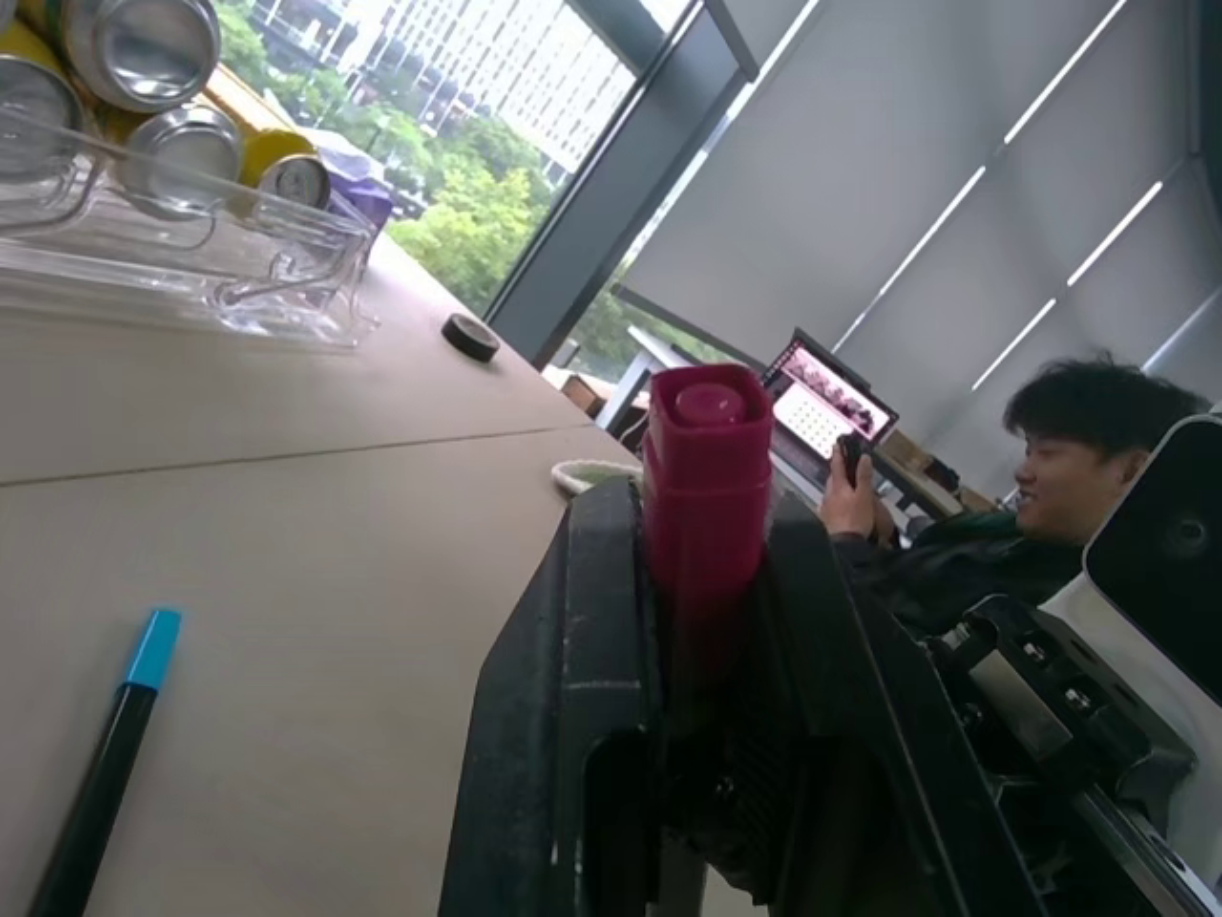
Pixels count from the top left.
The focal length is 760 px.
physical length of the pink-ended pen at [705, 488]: 2.9 cm.
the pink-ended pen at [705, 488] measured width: 1.1 cm.
